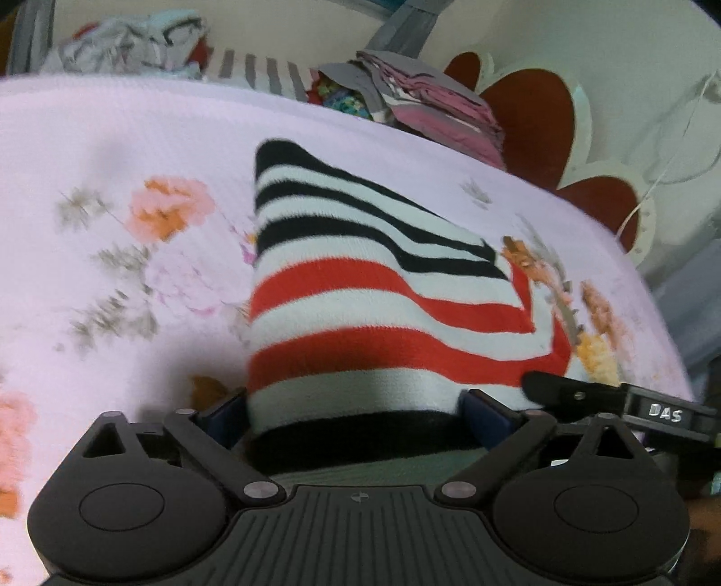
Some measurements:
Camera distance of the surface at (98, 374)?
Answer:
roughly 11.5cm
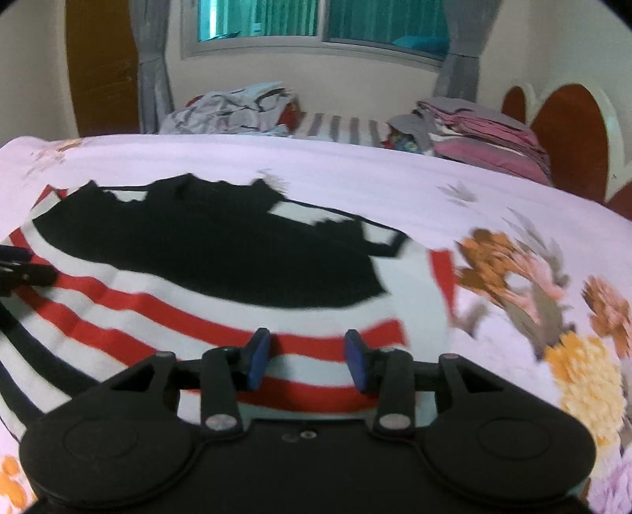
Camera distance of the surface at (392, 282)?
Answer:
roughly 19.7cm
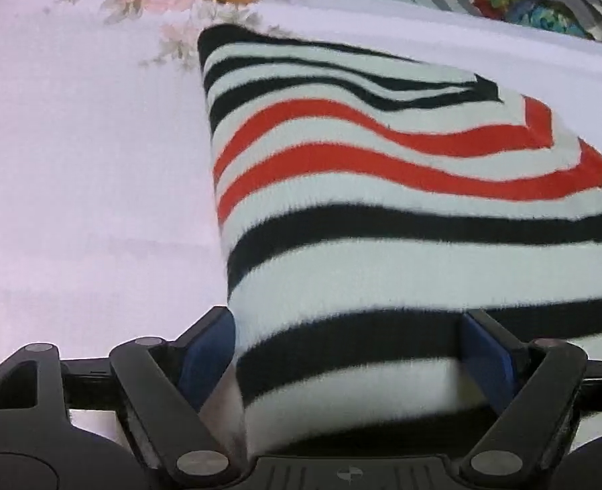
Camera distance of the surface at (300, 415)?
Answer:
roughly 13.5cm
